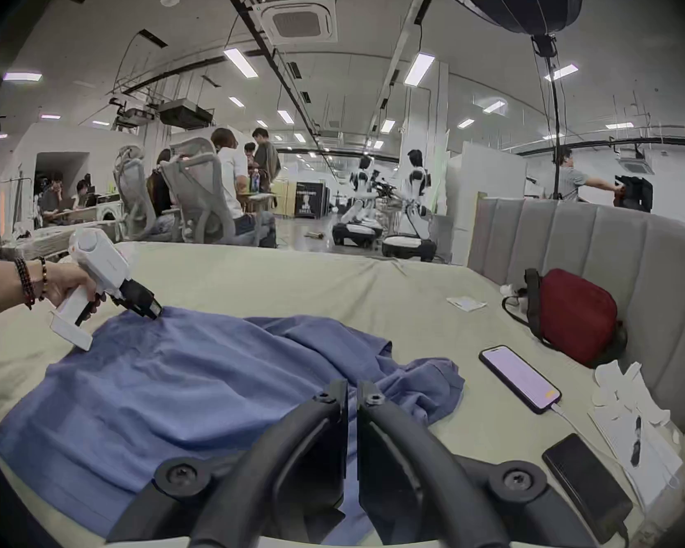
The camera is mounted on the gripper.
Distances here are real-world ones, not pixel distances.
The straight-line distance between point (x=489, y=170) and point (x=274, y=90) is 6.24 metres.
Measured from the camera, point (x=162, y=180) is 1.39 metres away.
Point (x=234, y=104) is at a depth of 5.56 metres.
From the camera's viewpoint, the farther of point (x=366, y=192) and point (x=251, y=400) is point (x=366, y=192).
Point (x=519, y=291) has a depth from the camera of 0.52 metres.
Compared with point (x=489, y=170), point (x=274, y=90) is farther from the lens by 2.79 metres.
Going straight from point (x=234, y=104) to point (x=366, y=192) covers 5.82 metres.
